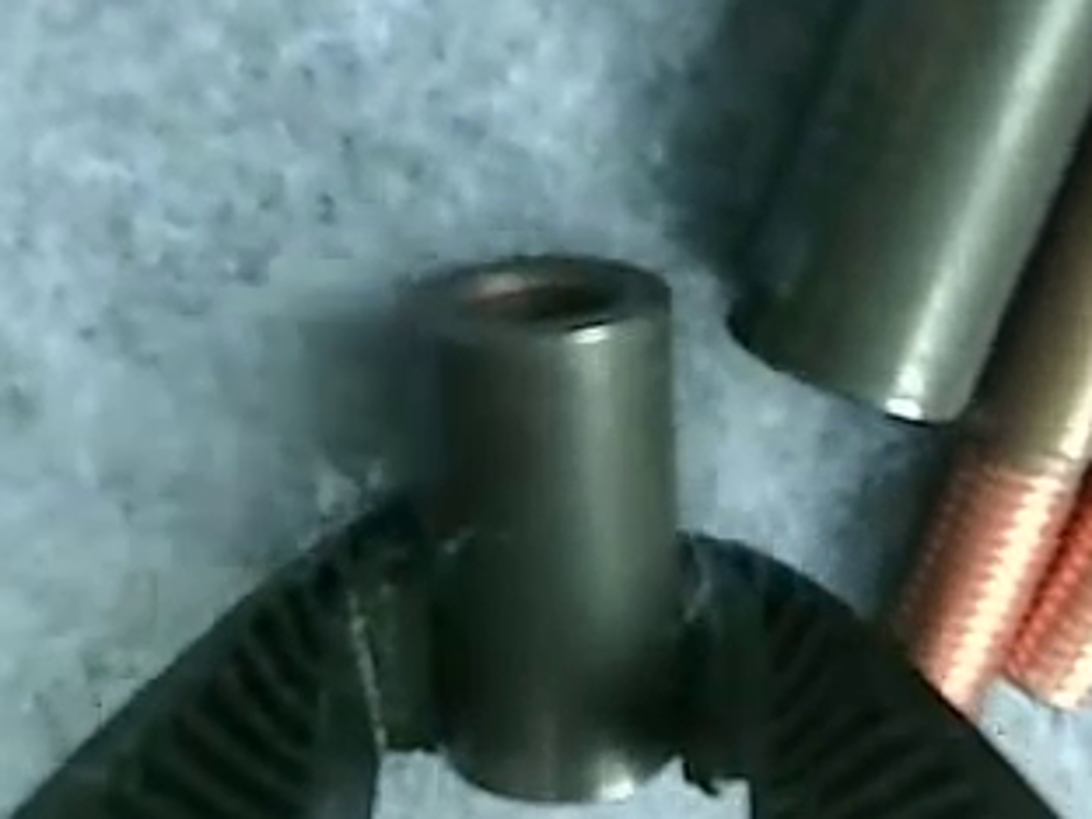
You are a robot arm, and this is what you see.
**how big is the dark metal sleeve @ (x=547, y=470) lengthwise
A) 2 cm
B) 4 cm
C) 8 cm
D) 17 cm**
B

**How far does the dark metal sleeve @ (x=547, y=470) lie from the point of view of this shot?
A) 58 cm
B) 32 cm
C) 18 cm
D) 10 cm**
D

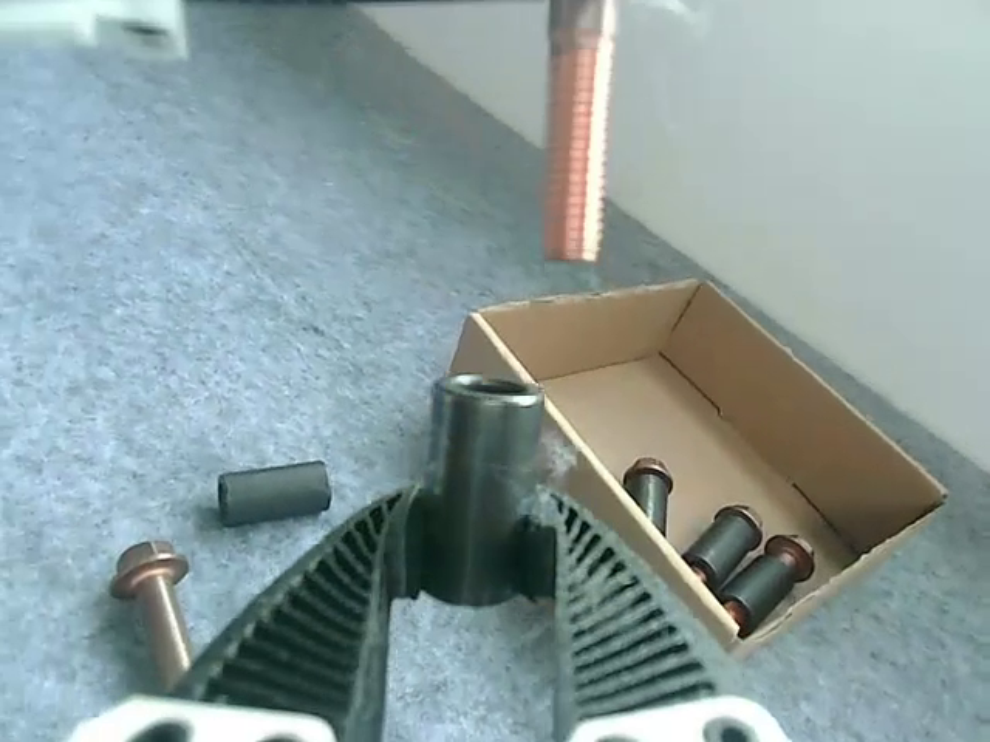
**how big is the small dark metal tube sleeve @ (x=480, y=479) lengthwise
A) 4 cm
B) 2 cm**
A

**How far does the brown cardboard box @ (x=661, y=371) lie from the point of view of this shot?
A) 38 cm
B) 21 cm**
A

